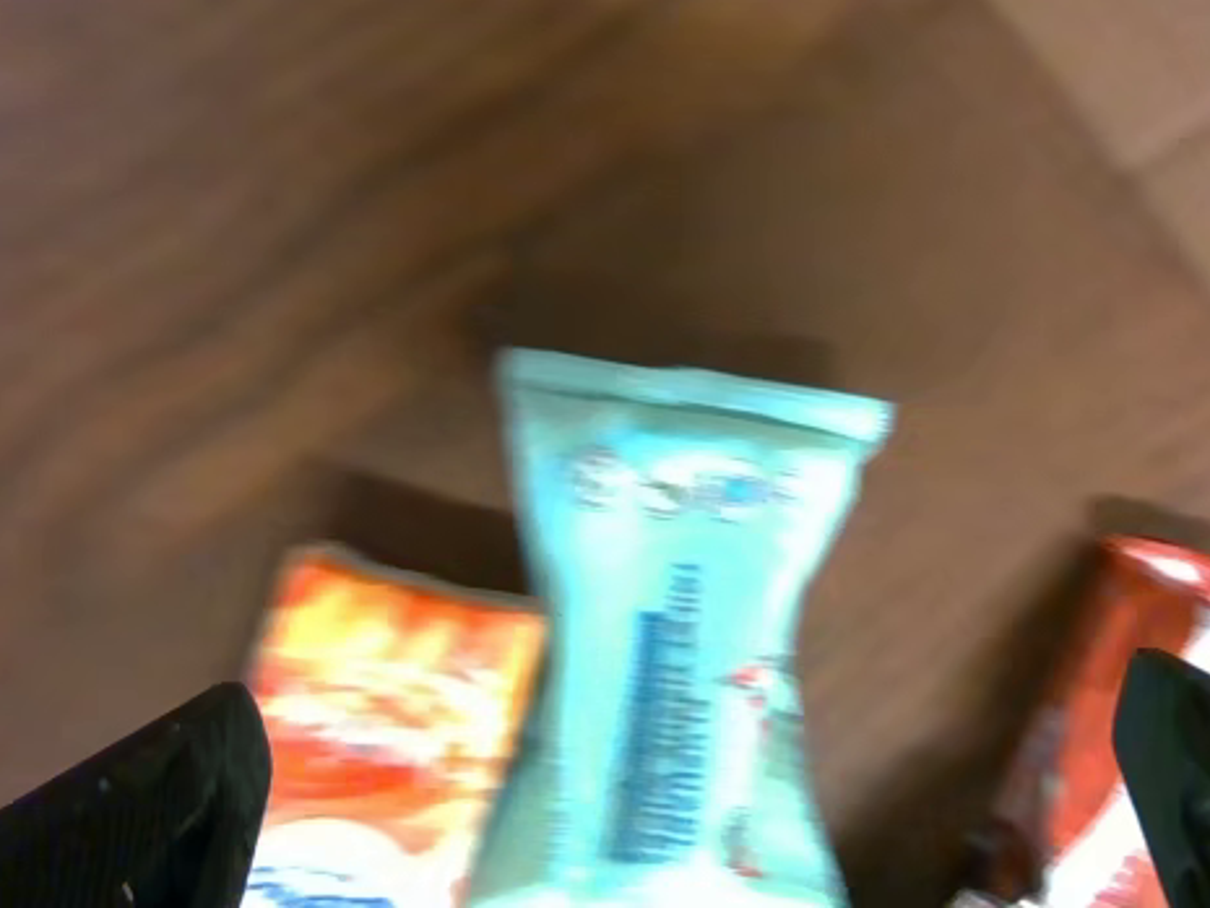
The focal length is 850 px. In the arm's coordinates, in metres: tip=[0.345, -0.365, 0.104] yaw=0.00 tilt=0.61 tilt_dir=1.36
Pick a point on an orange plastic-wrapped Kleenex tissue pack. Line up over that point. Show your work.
Orange plastic-wrapped Kleenex tissue pack: pixel (399, 656)
Going straight down, the gripper lands at: (612, 668)
Gap right in the image ≈ -0.043 m
Gap up in the image ≈ 0.004 m
Image right, in the arm's axes = (cos(yaw), sin(yaw)) = (cos(0.00), sin(0.00)) = (1.000, 0.000)
Image up, in the arm's axes = (-sin(yaw), cos(yaw)) = (0.000, 1.000)
Move = gap right · image right + gap up · image up = -0.043 · (1.000, 0.000) + 0.004 · (0.000, 1.000) = (-0.043, 0.004) m
New position = tip + move = (0.345, -0.365) + (-0.043, 0.004) = (0.302, -0.361) m
Distance to move = √((-0.043)² + 0.004²) = 0.043 m
Lined up before moving (within 0.02 m)? 0.043 ≥ 0.02, so no
